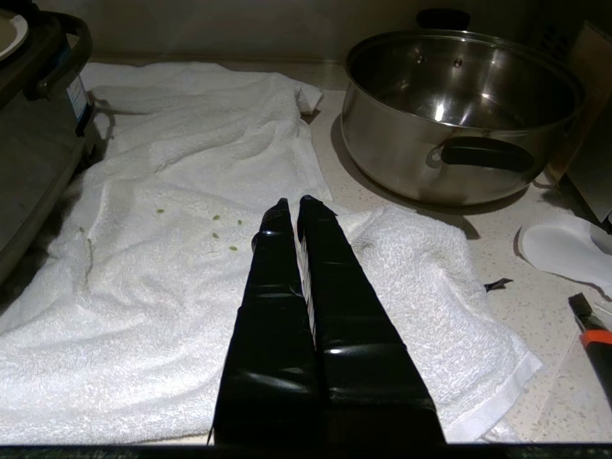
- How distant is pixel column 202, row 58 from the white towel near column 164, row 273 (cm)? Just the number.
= 44
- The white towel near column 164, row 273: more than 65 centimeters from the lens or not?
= No.
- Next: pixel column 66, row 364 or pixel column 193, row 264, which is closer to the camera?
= pixel column 66, row 364
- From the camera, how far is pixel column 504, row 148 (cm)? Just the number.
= 35
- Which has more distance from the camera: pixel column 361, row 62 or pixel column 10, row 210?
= pixel column 361, row 62
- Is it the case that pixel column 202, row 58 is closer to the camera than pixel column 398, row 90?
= No.
